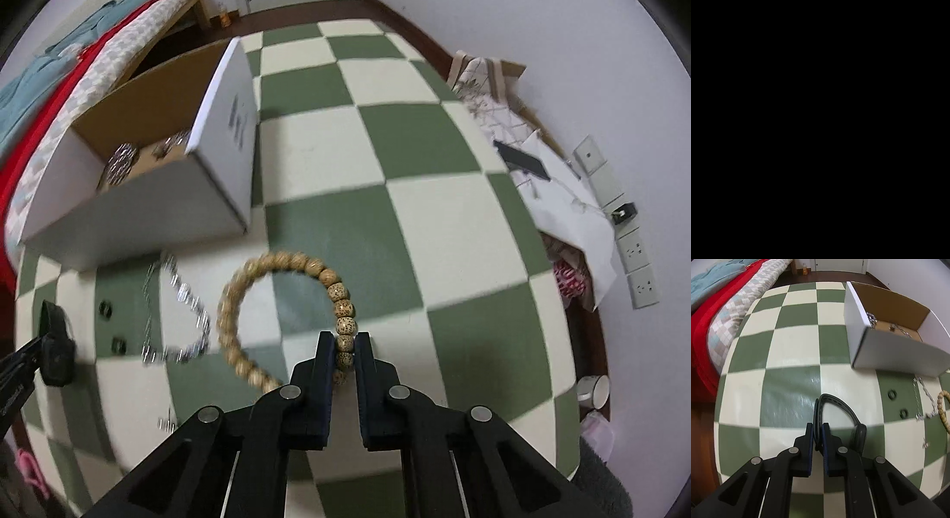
### Give me the range from the camera to the checkered table located at (x=791, y=349). Measure in cm.
16.5cm

### How far does the camera sit from the spot at (x=881, y=334) (cm)?
9.1cm

### Please tell me whether the spot at (x=829, y=492) or the black wristband located at (x=892, y=394) is farther from the camera.
The black wristband located at (x=892, y=394)

### Which is farther out, the spot at (x=861, y=368) or the spot at (x=752, y=336)?
The spot at (x=752, y=336)

### Estimate depth: the spot at (x=786, y=447). Measure in cm.
12.0cm

